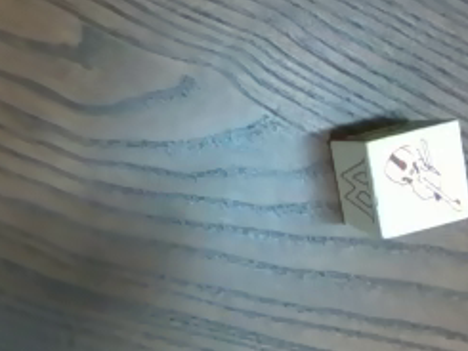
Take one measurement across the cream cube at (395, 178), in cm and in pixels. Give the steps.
Real size ≈ 4.1 cm
Opposite edges: (335, 188), (465, 167)
Apparent size = sqrt((465 - 335)^2 + (188 - 167)^2) = 132 px
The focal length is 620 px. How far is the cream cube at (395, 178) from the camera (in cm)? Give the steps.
Depth = focal length * real size / apparent size = 620 * 4.1 / 132 = 19.3 cm
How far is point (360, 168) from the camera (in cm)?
19.5
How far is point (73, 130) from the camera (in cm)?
20.7
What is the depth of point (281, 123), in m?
0.213
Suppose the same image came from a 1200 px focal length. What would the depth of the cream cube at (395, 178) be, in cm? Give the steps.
Depth = focal length * real size / apparent size = 1200 * 4.1 / 132 = 37.3 cm
